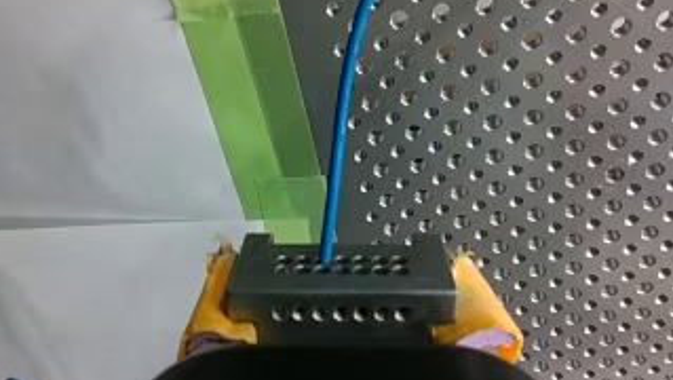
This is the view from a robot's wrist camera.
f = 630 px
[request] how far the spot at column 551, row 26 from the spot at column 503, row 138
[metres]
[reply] ~0.061 metres.
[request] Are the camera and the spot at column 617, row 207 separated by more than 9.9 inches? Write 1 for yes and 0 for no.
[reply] 1
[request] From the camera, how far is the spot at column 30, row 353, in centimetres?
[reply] ~47.6 centimetres.
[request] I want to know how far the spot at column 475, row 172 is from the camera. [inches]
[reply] ~13.7 inches.
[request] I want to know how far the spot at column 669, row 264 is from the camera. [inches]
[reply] ~14.4 inches.
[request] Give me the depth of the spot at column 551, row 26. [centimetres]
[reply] ~30.0 centimetres.
